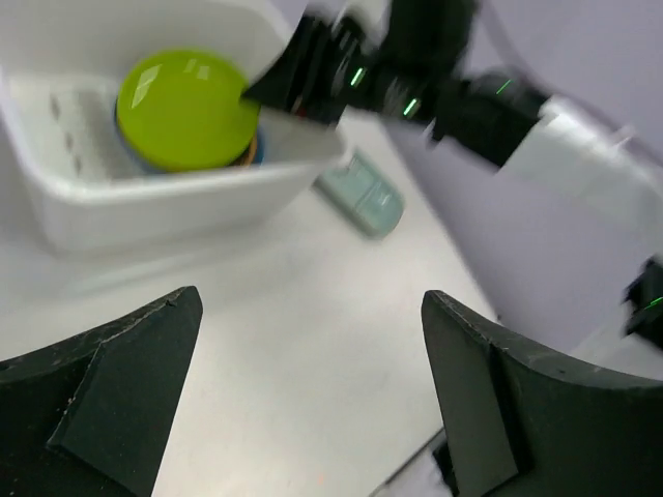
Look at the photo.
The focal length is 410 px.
Estimate depth: the pale green oblong plate seen at x=362, y=197. Give it in centimeters. 72.1cm
As seen in the photo, which lies farther from the camera: the spot at pixel x=140, y=17 or the spot at pixel x=487, y=452? The spot at pixel x=140, y=17
Between the spot at pixel x=334, y=266 and the bin seen at x=155, y=207, how far is it? Give it in centimeters. 31.4cm
In terms of distance to the camera, which is greater: the spot at pixel x=200, y=194 or the spot at pixel x=274, y=256? The spot at pixel x=274, y=256
Pick the nearer of the bin seen at x=155, y=207 and the spot at pixel x=356, y=292. The bin seen at x=155, y=207
please estimate depth for the spot at pixel x=320, y=291
Give it in centimeters. 59.7cm
Kindly provide the distance between the spot at pixel x=320, y=291 and the spot at pixel x=274, y=256. Give it in centimeters. 8.6cm
please estimate depth for the spot at pixel x=334, y=266
Give it in centimeters. 63.3cm
